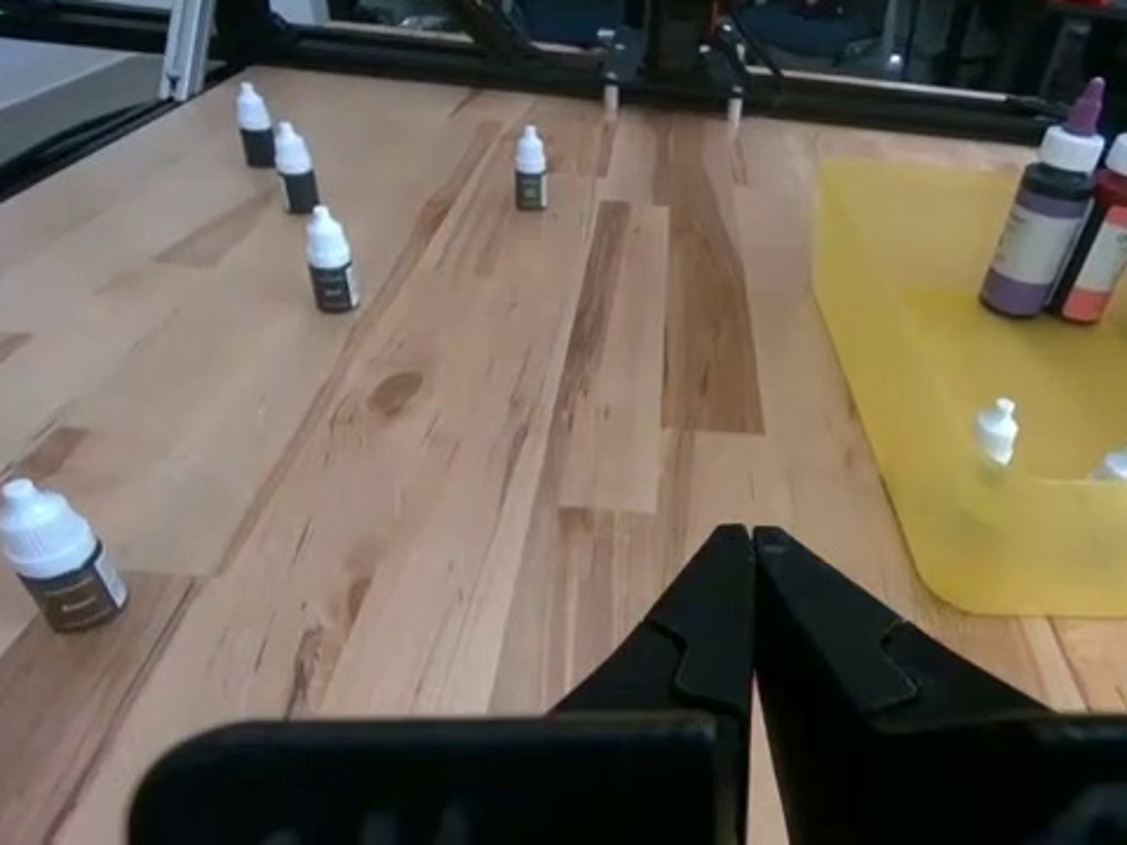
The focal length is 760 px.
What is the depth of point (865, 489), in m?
0.299
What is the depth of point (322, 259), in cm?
34.8
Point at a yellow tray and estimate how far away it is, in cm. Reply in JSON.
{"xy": [1038, 541], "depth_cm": 22.8}
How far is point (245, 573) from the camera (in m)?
0.240
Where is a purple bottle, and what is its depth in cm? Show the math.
Position in the image: (1055, 195)
Edges: (1019, 185), (1087, 210)
Span in pixels = √((1087 − 1019)² + (210 − 185)²) = 72 px
Physical span ≈ 3.7 cm
Depth = focal length × physical span ÷ span in pixels = 760 × 3.7 ÷ 72 = 39.1 cm
